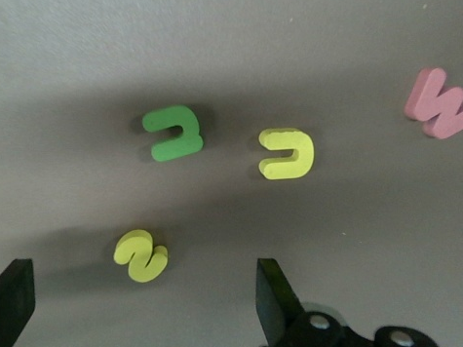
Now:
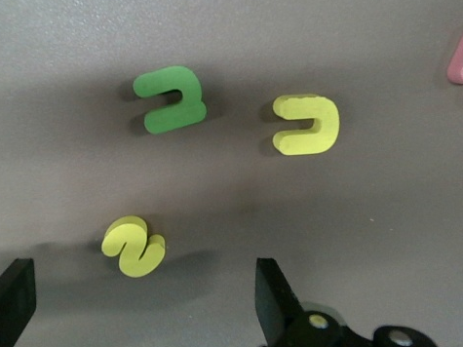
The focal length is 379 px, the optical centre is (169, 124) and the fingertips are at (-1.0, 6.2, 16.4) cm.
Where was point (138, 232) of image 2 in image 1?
[145, 243]
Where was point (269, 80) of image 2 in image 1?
[255, 116]
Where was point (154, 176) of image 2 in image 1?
[159, 196]
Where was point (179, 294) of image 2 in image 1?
[179, 297]
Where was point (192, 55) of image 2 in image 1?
[191, 95]
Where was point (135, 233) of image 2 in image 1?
[142, 244]
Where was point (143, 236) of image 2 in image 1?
[149, 247]
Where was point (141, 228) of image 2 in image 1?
[148, 240]
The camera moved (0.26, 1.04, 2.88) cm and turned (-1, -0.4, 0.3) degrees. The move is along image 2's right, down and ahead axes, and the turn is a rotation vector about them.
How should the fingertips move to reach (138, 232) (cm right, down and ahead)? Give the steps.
In image 1: (145, 243)
Lens distortion: small
With the camera's turn undone = (145, 243) rotated by (1, 0.4, -0.3) degrees = (148, 236)
Disparity in x = 148 - 138 = 10 px
Pixels from centre = 148 - 169 = -21 px
Depth = (focal length · move right - pixels from centre · move ahead) / disparity = (379 · 0.26 - (-21) · 2.88) / 10 = (98.54 - (-60.48)) / 10 = 159.02 / 10 = 15.9 cm
Right of the camera = (x - centre x) · depth / focal length = (138 - 169) · 15.9 / 379 = -1.3 cm
Down from the camera = (y - centre y) · depth / focal length = (232 - 124) · 15.9 / 379 = 4.5 cm
Offset = (right, down, depth) - fingertips = (-1.3, 4.5, 15.9) - (-1.0, 6.2, 16.4) = (-0.3, -1.7, -0.5) cm
Between the fingers? maybe
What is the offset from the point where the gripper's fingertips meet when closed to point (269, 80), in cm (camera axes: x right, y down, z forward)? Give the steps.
In image 1: (255, 116)
Lens distortion: small
With the camera's turn undone = (255, 116) rotated by (1, 0.4, -0.3) degrees = (258, 109)
Disparity in y = 109 - 80 = 29 px
Pixels from centre = 109 - 124 = -15 px
Depth = (focal length · move down - pixels from centre · move ahead) / disparity = (379 · 1.04 - (-15) · 2.88) / 29 = (394.16 - (-43.2)) / 29 = 437.36 / 29 = 15.1 cm
Right of the camera = (x - centre x) · depth / focal length = (269 - 169) · 15.1 / 379 = 4.0 cm
Down from the camera = (y - centre y) · depth / focal length = (80 - 124) · 15.1 / 379 = -1.8 cm
Offset = (right, down, depth) - fingertips = (4.0, -1.8, 15.1) - (-1.0, 6.2, 16.4) = (5.0, -8.0, -1.3) cm
Between the fingers? no
